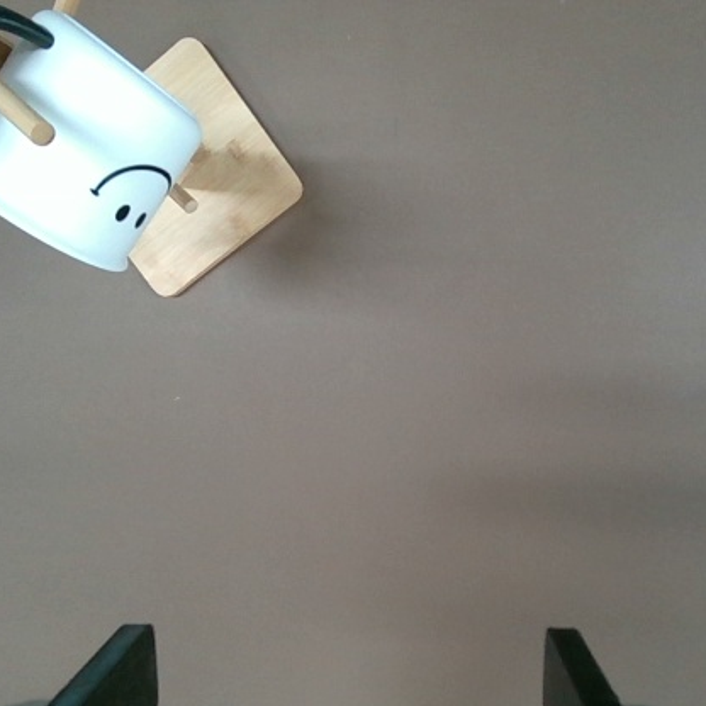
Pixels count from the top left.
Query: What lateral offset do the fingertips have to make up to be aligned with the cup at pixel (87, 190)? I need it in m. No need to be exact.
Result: 0.13 to the left
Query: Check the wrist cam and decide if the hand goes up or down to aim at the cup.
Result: up
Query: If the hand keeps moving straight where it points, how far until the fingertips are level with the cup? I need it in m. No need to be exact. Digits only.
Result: 0.15
